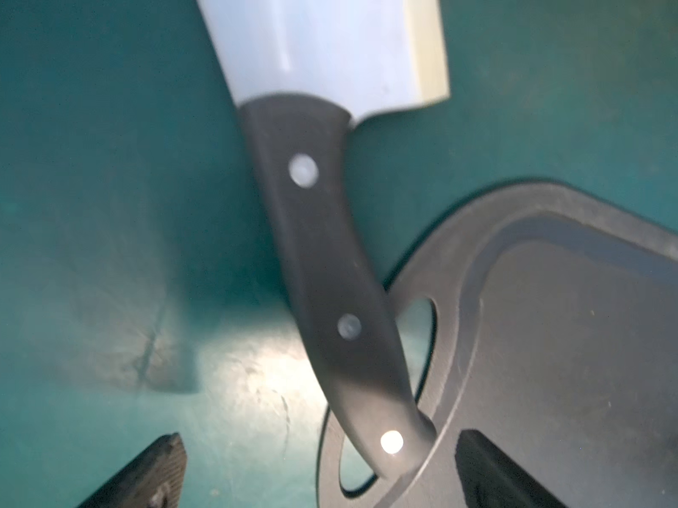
Per the wrist feed, pointing the jaws at the knife near (322, 64) needs a move up.
